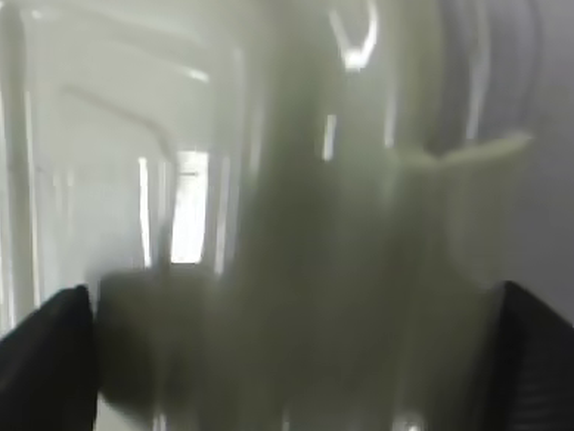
**Question:** camera to the box near (245, 195) distance pls
**Answer:** 9 cm.

**Question:** How far is pixel (167, 98) from me, looking through this camera?
**Answer:** 10 cm.

**Question:** Can you tell how far pixel (272, 396) is from the camera?
**Answer:** 10 cm.

**Question:** Where along the depth axis is pixel (220, 152), counting from the camera?
**Answer:** 9 cm.

**Question:** How much is the distance from pixel (34, 95) to pixel (180, 214)?
**Answer:** 4 cm.

